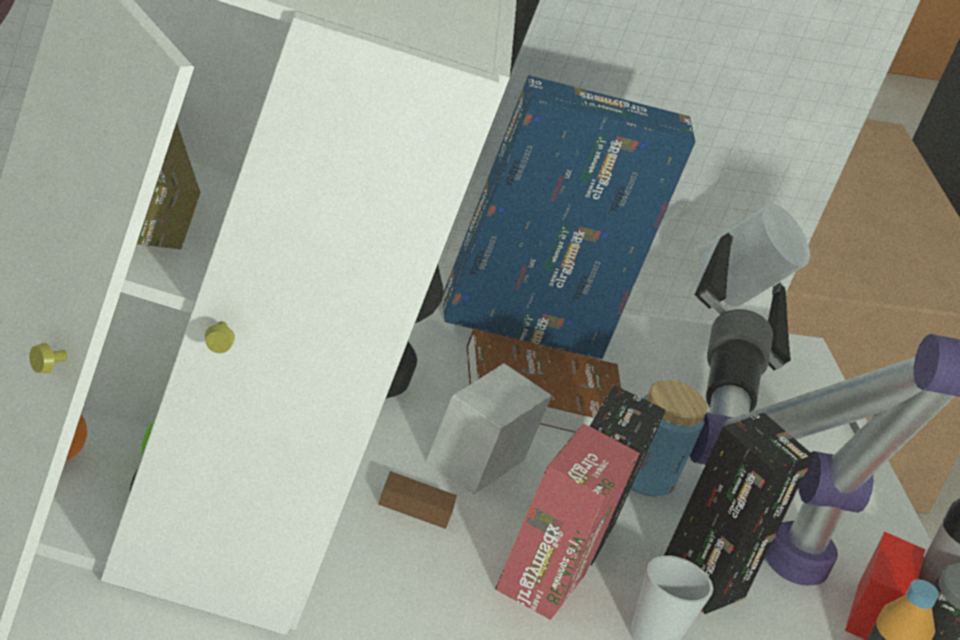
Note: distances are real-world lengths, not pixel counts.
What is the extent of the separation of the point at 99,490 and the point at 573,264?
0.691 meters

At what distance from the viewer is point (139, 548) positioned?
3185mm

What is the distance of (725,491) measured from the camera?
11.261 ft

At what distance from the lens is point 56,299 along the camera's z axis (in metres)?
2.926

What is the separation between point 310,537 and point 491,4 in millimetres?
542

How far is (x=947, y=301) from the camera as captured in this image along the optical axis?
197.43 inches

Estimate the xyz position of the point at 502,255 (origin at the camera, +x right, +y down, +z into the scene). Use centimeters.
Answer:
(2.5, -7.2, 373.1)

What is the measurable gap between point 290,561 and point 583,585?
0.400 metres

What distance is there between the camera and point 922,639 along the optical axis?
3.398m

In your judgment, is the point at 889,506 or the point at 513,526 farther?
the point at 889,506

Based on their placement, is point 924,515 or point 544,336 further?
point 924,515

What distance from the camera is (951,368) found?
3.300 meters

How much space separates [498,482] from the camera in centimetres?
355.9

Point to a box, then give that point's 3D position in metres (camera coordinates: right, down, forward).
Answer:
(488, 428), at (0.009, 0.113, 3.487)

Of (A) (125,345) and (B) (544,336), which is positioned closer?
(A) (125,345)

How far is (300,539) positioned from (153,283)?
11.72 inches

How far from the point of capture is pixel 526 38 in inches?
150.09

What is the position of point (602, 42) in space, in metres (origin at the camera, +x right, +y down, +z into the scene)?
(0.141, -0.318, 3.842)
